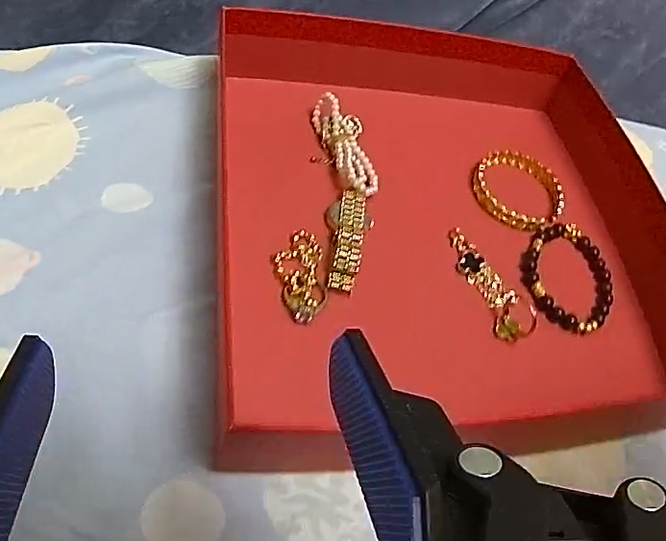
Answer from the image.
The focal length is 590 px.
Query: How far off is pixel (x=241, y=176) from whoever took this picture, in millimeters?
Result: The camera is 297 millimeters from pixel (x=241, y=176).
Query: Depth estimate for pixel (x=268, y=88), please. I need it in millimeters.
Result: Approximately 342 millimeters.
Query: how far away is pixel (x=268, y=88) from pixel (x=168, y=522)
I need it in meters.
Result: I'd say 0.249 meters.
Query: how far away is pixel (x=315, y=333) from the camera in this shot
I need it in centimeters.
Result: Close to 25.4 centimeters.
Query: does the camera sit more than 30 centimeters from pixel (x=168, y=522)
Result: no
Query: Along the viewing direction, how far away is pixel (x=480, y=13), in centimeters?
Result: I'd say 76.9 centimeters.
